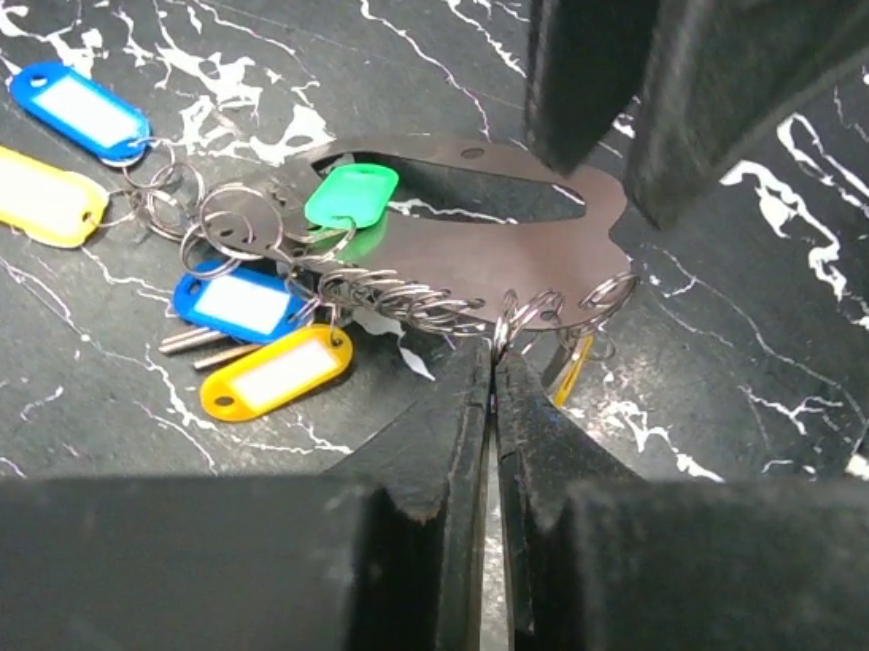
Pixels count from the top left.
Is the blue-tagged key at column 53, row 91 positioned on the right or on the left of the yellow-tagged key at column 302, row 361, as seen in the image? left
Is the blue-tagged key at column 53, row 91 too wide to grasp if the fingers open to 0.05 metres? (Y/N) N
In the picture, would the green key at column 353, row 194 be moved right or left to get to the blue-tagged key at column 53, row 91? left
